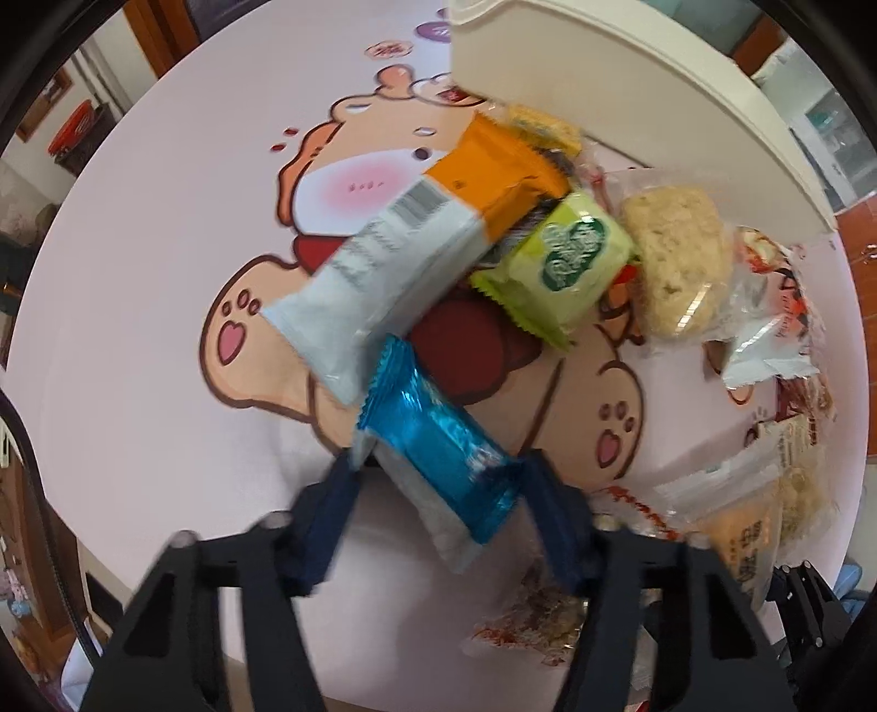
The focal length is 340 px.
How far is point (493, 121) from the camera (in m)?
0.11
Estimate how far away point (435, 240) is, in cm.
10.2
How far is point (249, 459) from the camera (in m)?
0.12
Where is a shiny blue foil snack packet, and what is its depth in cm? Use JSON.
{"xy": [425, 441], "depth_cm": 10.2}
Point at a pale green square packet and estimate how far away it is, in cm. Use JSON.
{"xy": [558, 273], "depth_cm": 11.0}
